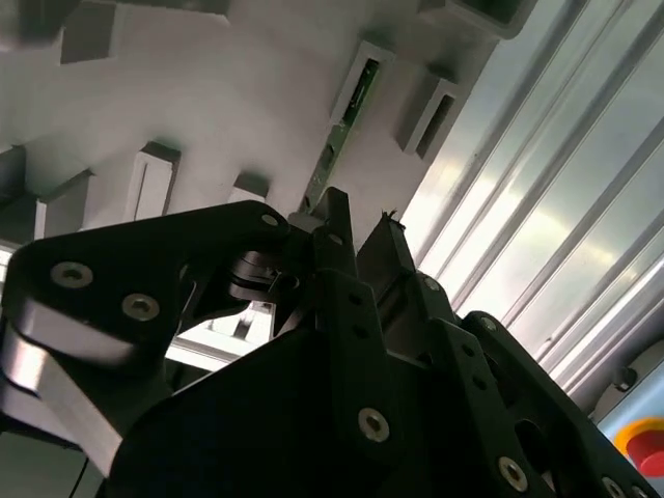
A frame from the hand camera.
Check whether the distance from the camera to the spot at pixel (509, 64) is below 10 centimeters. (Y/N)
N

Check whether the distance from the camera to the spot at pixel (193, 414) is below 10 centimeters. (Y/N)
Y

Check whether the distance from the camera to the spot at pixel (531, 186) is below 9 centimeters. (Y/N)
N

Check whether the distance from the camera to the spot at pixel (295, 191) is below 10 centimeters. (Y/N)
N

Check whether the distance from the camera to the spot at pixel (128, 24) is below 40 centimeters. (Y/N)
Y

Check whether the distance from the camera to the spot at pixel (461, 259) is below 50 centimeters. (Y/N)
Y

